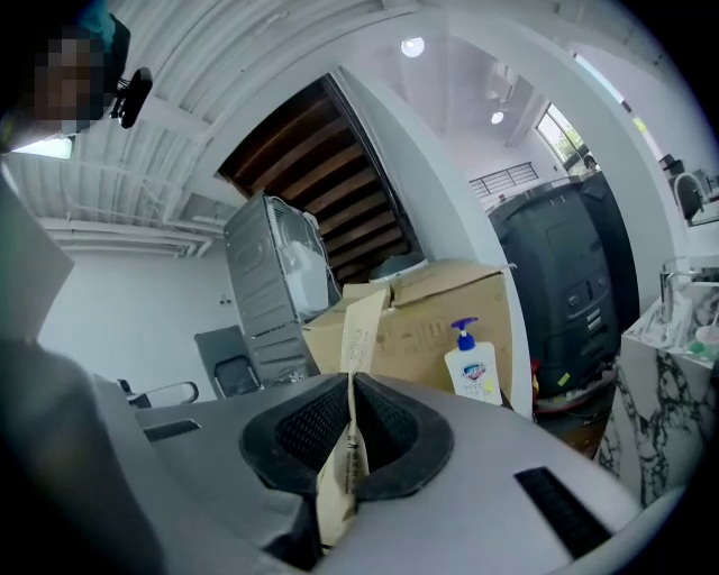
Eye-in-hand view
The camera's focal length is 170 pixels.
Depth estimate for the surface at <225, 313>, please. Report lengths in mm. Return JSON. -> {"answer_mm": 1997}
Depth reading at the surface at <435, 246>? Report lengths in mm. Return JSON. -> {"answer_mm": 1154}
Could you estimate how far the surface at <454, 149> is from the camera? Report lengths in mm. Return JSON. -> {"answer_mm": 4075}
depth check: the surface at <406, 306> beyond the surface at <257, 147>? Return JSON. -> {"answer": false}
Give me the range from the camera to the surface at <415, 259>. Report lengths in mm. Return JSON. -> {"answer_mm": 1223}
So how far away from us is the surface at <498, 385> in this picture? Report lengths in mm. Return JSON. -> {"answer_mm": 233}
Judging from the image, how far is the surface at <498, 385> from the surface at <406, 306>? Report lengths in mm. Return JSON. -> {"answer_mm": 239}
